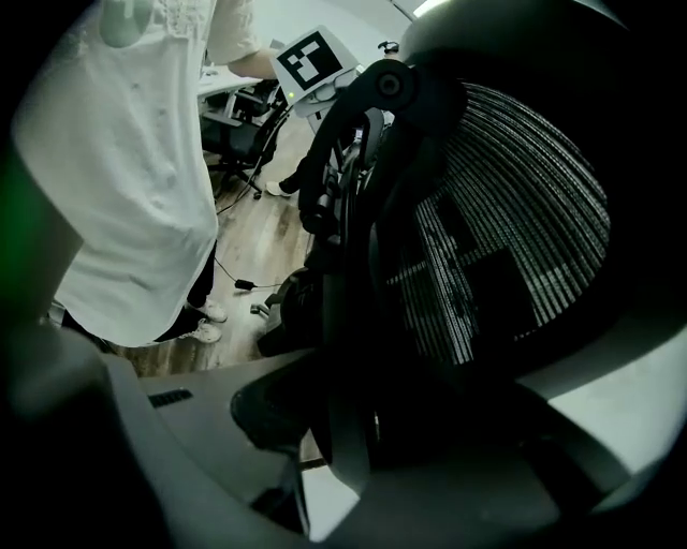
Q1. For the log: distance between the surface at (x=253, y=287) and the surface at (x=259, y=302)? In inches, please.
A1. 4.2 inches

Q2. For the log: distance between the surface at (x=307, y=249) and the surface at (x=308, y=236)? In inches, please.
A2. 5.6 inches

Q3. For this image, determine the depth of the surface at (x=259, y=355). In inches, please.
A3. 32.6 inches

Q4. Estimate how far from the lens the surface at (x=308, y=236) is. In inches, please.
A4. 56.0 inches

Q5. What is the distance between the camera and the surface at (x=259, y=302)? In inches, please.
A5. 37.9 inches

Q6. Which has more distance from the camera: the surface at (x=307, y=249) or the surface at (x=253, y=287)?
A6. The surface at (x=307, y=249)

